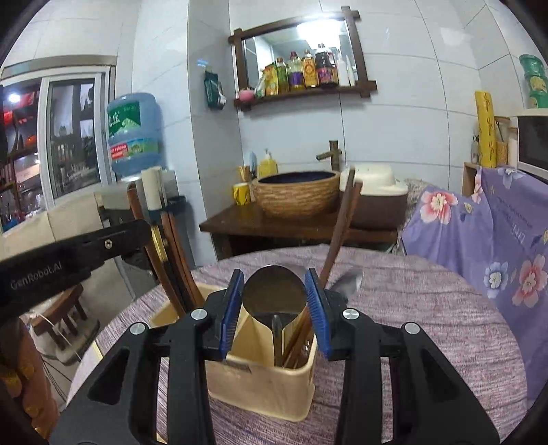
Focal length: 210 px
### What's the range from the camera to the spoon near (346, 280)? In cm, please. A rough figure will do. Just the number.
13

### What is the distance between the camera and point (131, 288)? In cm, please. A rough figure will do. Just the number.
97

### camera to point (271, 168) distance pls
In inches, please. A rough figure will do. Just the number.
43

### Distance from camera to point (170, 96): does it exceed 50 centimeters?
Yes.

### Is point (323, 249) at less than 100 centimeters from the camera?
Yes.

